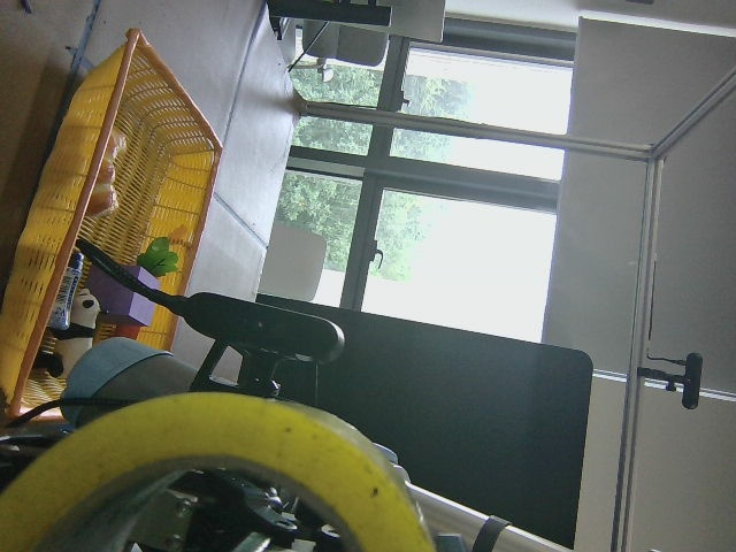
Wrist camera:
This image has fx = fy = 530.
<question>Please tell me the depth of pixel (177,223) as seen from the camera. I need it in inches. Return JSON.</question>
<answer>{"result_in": 30.4}</answer>
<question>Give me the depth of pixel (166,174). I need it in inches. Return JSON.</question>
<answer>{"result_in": 30.4}</answer>
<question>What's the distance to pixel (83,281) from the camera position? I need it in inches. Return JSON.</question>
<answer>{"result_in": 24.4}</answer>
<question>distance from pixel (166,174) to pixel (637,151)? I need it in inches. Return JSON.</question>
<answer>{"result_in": 43.9}</answer>
